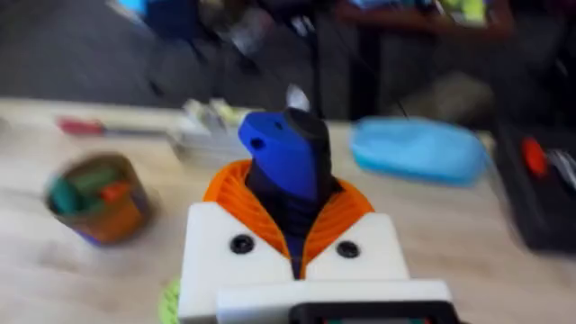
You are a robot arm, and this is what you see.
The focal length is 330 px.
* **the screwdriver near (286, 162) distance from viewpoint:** 17 cm
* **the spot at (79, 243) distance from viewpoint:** 57 cm
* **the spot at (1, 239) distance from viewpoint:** 58 cm
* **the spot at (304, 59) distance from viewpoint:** 273 cm
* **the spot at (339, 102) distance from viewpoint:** 231 cm
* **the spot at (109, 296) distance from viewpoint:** 50 cm
